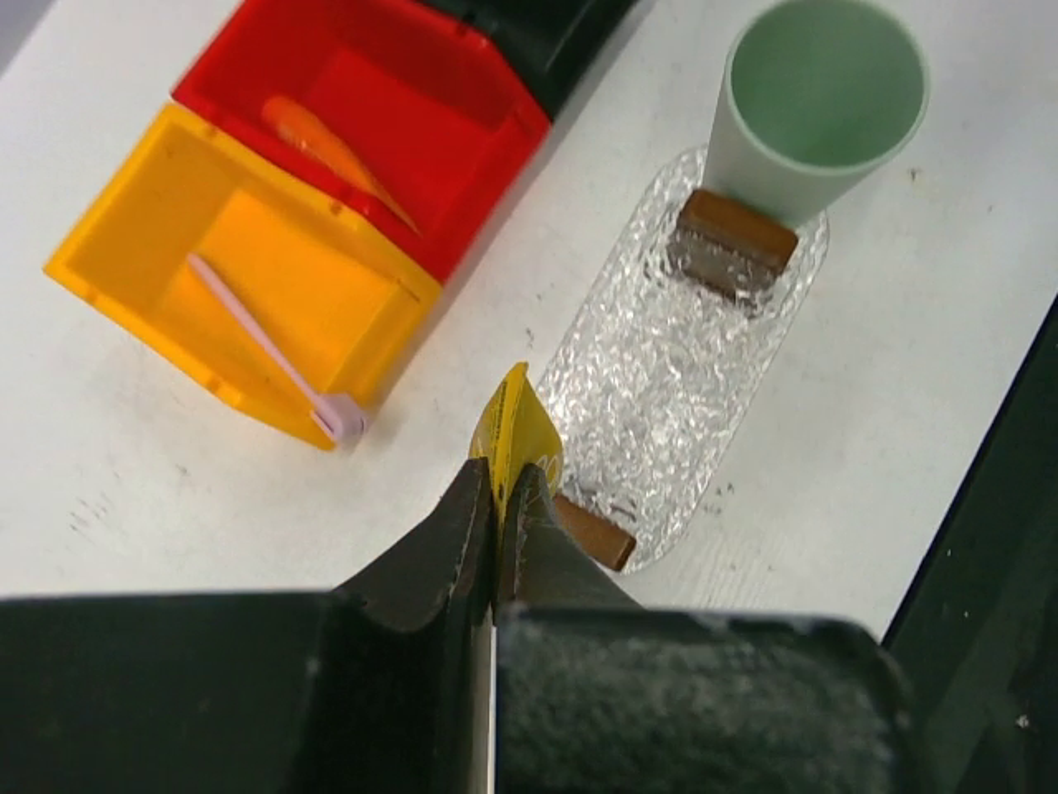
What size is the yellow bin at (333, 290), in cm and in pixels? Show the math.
Actual size ≈ 18.5 cm
Opposite edges: (113, 179), (384, 375)
Apparent size = √((384 - 113)² + (375 - 179)²) = 334 px
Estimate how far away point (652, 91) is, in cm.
42.6
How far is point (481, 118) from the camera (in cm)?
41.9
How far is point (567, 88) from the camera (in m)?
0.397
